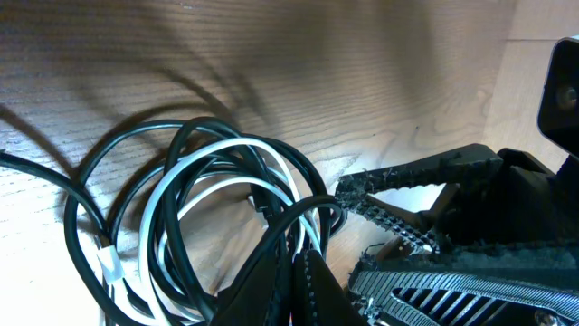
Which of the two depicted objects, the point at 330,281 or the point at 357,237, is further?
the point at 357,237

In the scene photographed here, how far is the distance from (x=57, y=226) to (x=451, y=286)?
0.167m

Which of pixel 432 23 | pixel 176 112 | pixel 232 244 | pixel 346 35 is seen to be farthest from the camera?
pixel 432 23

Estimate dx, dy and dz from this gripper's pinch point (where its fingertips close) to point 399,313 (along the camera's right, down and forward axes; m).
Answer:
(0.043, 0.024, 0.018)

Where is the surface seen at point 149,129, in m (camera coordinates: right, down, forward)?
(-0.072, -0.017, 0.148)

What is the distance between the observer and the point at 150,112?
0.492ft

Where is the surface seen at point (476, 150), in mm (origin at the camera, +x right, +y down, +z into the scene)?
(93, -6, 147)

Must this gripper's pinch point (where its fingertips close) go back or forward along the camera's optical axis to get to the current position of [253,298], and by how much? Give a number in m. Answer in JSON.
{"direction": "back", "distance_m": 0.032}

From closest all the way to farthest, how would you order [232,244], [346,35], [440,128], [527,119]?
[232,244] → [346,35] → [440,128] → [527,119]

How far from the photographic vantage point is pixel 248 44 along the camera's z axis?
18.1 cm

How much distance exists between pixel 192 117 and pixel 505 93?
83.7 centimetres

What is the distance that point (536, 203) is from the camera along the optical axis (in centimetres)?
12.0

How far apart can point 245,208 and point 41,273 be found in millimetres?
119

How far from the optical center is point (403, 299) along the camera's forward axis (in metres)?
0.111

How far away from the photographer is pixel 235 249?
22.3cm

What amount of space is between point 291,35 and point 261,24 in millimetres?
29

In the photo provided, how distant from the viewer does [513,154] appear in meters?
0.157

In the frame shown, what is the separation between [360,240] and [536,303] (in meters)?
0.302

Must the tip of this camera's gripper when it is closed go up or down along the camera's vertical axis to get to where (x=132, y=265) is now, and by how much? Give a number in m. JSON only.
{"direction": "down", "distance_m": 0.025}

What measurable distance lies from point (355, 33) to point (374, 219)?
6.92 inches

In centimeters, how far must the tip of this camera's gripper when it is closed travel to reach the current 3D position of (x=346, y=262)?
30.3

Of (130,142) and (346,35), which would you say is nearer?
(130,142)

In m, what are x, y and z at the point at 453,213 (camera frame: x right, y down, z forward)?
(0.085, 0.026, 0.153)

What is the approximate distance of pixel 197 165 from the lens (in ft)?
0.525

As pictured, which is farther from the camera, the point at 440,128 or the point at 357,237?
the point at 440,128

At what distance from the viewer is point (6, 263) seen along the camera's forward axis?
0.408 ft

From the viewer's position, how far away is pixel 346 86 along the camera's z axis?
0.269 m
